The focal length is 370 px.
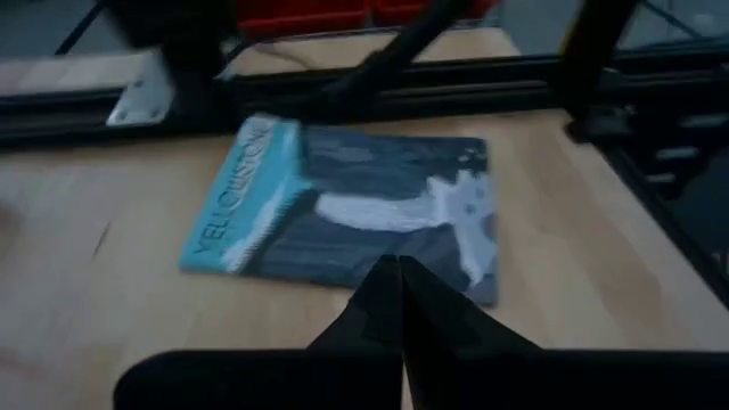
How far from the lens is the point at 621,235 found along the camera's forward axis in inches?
10.29

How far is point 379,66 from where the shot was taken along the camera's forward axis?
1.051 ft

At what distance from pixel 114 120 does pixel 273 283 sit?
0.236 metres

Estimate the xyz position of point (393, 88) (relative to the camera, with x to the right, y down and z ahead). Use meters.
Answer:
(0.025, -0.116, 0.355)

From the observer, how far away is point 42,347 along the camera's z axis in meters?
0.225

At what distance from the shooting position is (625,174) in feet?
0.981

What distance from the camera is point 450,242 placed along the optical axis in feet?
0.829

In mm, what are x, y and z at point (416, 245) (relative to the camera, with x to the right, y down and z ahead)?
(33, 25, 253)

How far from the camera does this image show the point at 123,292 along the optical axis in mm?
248

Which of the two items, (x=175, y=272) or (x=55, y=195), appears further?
(x=55, y=195)

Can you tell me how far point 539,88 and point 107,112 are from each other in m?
0.423

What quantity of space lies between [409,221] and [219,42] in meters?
0.214

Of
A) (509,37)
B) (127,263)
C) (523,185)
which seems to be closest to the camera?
(127,263)

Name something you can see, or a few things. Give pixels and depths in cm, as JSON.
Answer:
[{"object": "blue-and-white book", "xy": [343, 216], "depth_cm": 27.2}]

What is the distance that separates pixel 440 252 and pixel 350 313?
0.614 feet

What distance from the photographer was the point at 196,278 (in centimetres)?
25.2

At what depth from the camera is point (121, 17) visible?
259 mm

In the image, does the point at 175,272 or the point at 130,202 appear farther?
the point at 130,202
